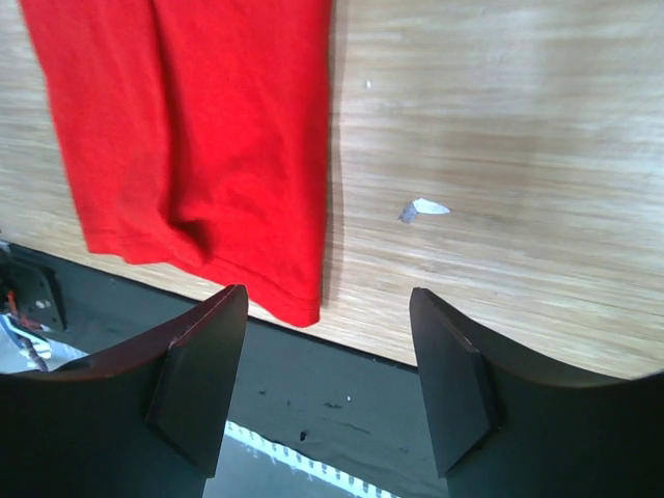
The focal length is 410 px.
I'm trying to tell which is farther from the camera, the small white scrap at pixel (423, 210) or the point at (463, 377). the small white scrap at pixel (423, 210)
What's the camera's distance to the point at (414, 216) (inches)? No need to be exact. 8 in
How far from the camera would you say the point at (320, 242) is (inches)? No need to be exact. 8 in
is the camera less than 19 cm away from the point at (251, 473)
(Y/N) N
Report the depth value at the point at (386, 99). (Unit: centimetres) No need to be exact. 18 cm
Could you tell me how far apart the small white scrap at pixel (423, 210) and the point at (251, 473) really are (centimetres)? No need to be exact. 29 cm
